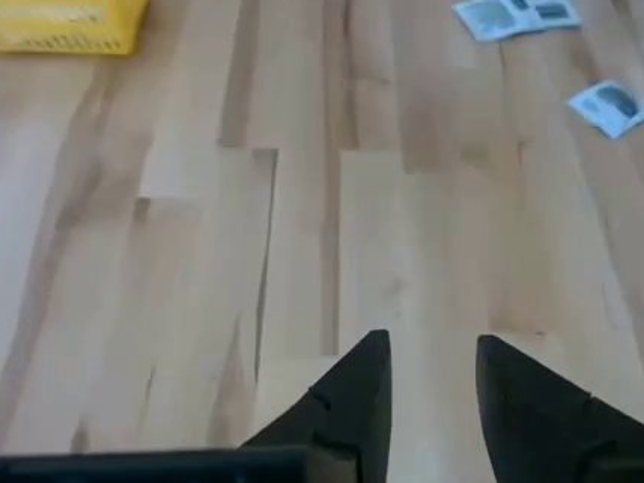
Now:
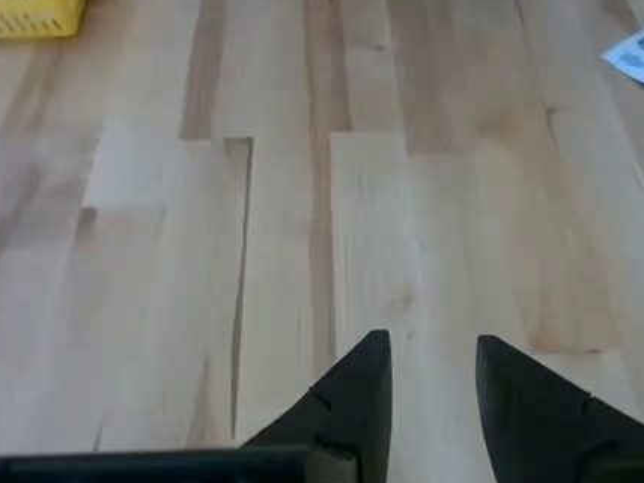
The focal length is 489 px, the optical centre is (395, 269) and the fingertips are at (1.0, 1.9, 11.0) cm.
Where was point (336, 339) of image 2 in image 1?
[339, 317]
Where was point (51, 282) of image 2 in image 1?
[113, 256]
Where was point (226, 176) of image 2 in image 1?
[254, 180]
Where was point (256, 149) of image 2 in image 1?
[280, 160]
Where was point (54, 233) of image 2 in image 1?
[115, 218]
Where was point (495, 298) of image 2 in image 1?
[467, 291]
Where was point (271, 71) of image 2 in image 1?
[294, 95]
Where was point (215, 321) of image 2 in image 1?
[244, 295]
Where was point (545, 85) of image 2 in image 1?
[519, 121]
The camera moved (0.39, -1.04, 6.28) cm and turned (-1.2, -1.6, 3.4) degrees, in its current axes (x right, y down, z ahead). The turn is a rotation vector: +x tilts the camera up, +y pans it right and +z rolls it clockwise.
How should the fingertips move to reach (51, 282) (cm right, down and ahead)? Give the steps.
Same point in image 1: (113, 256)
Lens distortion: small
With the camera's turn undone = (113, 256) rotated by (1.2, 1.6, -3.4) degrees = (130, 262)
Parallax in x = 130 - 51 = 79 px
Pixels from centre = 130 - 395 = -265 px
Depth = (focal length · move right - pixels from centre · move ahead) / parallax = (489 · 0.39 - (-265) · 6.28) / 79 = (190.71 - (-1664.2)) / 79 = 1854.91 / 79 = 23.5 cm
Right of the camera ≈ -16.8 cm
Down from the camera ≈ 0.6 cm
From the fingertips = (right, down, depth) - fingertips = (-16.8, 0.6, 23.5) - (1.0, 1.9, 11.0) = (-17.8, -1.3, 12.5) cm
If I closed now, would that point be between the fingertips? no
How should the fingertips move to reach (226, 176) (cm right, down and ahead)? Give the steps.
Same point in image 1: (254, 180)
Lens distortion: small
With the camera's turn undone = (254, 180) rotated by (1.2, 1.6, -3.4) degrees = (263, 178)
Parallax in x = 263 - 226 = 37 px
Pixels from centre = 263 - 395 = -132 px
Depth = (focal length · move right - pixels from centre · move ahead) / parallax = (489 · 0.39 - (-132) · 6.28) / 37 = (190.71 - (-828.96)) / 37 = 1019.67 / 37 = 27.6 cm
Right of the camera = (x - centre x) · depth / focal length = (226 - 395) · 27.6 / 489 = -9.5 cm
Down from the camera = (y - centre y) · depth / focal length = (176 - 269) · 27.6 / 489 = -5.2 cm
From the fingertips = (right, down, depth) - fingertips = (-9.5, -5.2, 27.6) - (1.0, 1.9, 11.0) = (-10.5, -7.1, 16.6) cm
If I closed now, would that point be between the fingertips? no
